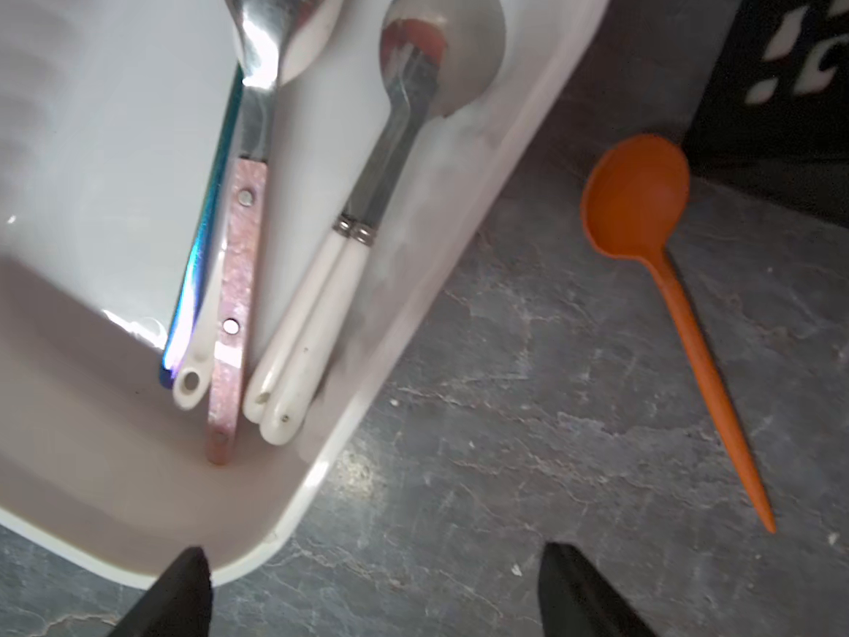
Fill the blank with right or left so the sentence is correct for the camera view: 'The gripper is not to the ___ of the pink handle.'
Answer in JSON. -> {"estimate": "left"}
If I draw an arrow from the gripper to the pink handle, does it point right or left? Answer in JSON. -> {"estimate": "left"}
